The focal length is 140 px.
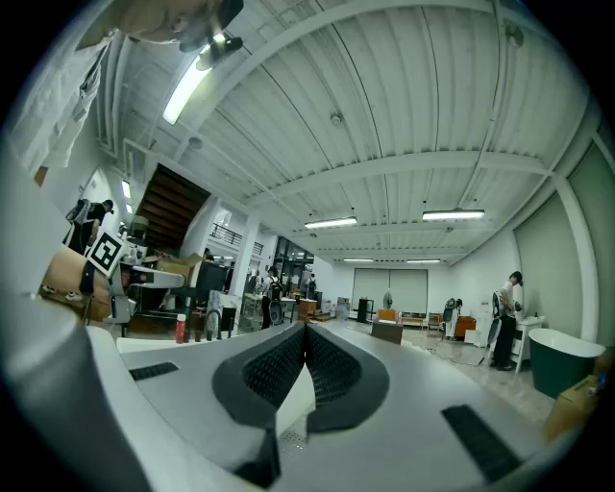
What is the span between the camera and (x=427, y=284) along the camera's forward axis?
508.6cm

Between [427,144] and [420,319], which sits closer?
[427,144]

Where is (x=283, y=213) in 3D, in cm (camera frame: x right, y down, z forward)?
(-62.6, -94.1, 369.0)

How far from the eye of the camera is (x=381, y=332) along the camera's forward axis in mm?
2014

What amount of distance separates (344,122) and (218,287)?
3439mm

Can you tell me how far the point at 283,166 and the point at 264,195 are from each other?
0.834 m

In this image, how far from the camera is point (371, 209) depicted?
2963 millimetres

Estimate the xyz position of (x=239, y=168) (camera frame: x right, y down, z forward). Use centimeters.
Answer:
(-118.7, -141.5, 219.2)

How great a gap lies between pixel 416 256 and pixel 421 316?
9.379ft

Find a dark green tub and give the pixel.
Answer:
(562, 358)

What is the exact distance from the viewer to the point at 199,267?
223.5cm

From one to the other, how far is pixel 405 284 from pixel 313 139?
6.395 m

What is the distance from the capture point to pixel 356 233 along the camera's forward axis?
12.654ft

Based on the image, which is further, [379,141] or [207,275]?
[207,275]

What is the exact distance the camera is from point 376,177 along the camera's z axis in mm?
2092

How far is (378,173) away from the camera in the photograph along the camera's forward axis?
175.8 cm

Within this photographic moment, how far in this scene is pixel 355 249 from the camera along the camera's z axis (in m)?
5.746
